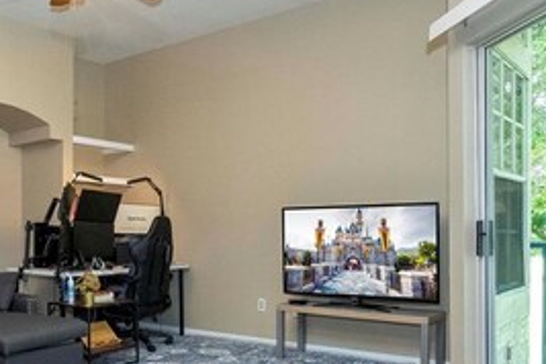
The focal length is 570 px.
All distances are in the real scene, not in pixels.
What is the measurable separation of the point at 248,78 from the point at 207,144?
0.78m

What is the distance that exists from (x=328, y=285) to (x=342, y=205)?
2.28 feet

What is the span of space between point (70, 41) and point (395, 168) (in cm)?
348

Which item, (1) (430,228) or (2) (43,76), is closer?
(1) (430,228)

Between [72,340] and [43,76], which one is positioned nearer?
[72,340]

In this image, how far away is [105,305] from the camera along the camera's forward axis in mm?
4226

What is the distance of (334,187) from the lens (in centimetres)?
526

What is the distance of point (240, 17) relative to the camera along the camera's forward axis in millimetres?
5739

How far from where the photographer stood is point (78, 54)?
6.48 m

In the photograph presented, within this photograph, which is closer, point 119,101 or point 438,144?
point 438,144

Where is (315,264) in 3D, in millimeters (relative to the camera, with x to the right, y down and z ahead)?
(331, 715, 4953)

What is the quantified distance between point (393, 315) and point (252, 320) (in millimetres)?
1623

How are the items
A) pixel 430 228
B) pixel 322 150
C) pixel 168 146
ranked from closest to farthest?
pixel 430 228
pixel 322 150
pixel 168 146

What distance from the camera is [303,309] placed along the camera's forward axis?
475 centimetres

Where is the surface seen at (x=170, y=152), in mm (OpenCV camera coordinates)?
(-1164, -325, 6307)

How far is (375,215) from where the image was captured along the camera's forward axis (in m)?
4.73

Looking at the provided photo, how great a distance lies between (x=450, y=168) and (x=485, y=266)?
1.96 ft

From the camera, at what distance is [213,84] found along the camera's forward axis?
606cm

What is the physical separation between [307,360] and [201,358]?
0.88 metres

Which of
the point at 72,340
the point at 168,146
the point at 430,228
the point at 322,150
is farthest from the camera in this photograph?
the point at 168,146

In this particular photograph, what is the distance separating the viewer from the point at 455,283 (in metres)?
3.52

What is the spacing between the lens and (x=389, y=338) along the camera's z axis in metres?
4.87

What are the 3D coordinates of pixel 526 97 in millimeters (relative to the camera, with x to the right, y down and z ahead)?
(1389, -458, 3668)
